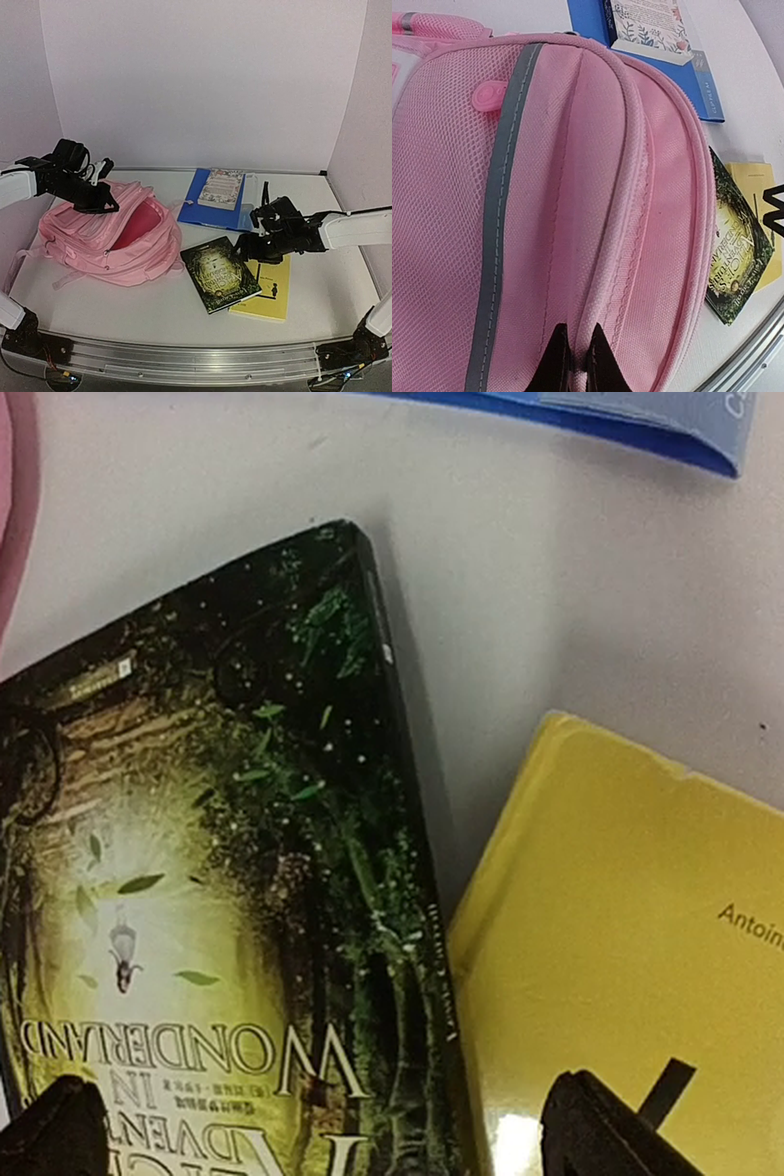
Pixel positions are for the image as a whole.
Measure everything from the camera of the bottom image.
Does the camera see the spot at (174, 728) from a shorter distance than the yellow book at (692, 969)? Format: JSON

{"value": false}

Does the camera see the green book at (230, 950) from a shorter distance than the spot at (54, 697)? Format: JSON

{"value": true}

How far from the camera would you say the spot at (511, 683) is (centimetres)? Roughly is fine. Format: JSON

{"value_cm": 15}

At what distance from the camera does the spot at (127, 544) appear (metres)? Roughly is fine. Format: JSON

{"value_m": 0.19}

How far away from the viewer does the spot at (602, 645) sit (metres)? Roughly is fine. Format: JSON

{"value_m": 0.14}

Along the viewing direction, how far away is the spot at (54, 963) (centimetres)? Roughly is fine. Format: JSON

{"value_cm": 16}

